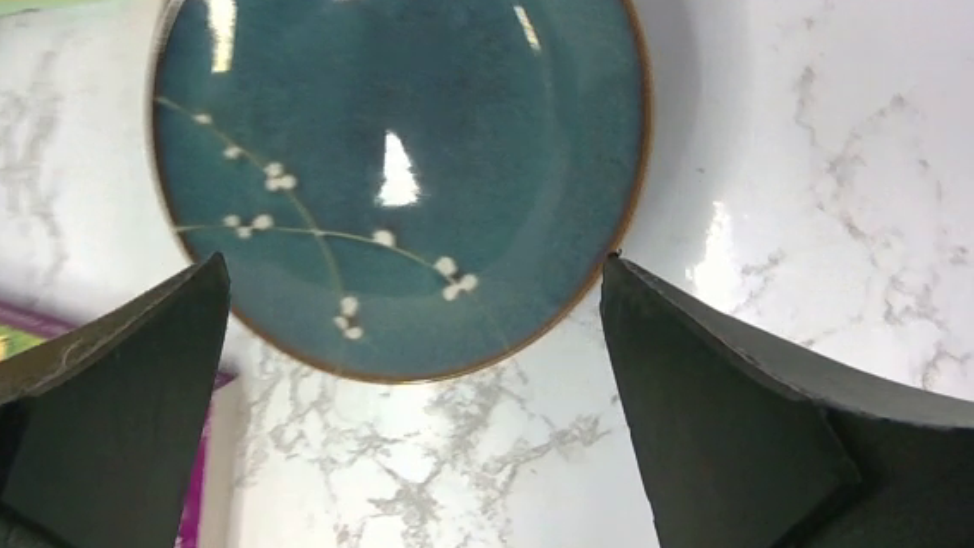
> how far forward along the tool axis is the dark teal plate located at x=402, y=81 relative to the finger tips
13.2 centimeters
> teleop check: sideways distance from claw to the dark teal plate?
left 0.5 centimeters
